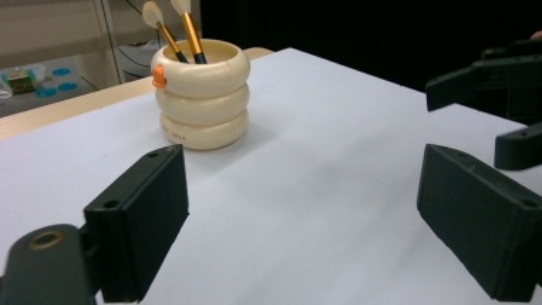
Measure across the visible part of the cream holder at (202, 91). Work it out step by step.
True size ≈ 9.5 cm
Edges: (155, 94), (248, 94)
Apparent size = 248 − 155 = 93 px
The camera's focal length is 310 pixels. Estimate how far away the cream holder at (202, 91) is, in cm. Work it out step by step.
Distance from the camera = focal length × true size ÷ apparent size = 310 × 9.5 ÷ 93 = 31.7 cm
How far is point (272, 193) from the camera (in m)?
0.30
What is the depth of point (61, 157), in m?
0.32
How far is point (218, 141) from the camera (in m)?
0.34
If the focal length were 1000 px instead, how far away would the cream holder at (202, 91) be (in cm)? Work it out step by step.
Distance from the camera = focal length × true size ÷ apparent size = 1000 × 9.5 ÷ 93 = 102.2 cm
